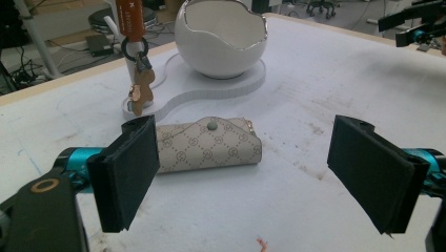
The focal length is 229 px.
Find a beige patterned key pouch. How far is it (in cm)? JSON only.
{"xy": [210, 144], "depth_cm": 21.9}
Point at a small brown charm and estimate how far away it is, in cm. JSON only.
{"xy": [138, 79], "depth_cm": 25.0}
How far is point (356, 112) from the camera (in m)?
0.32
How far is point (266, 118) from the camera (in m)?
0.30
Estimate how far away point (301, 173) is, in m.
0.23
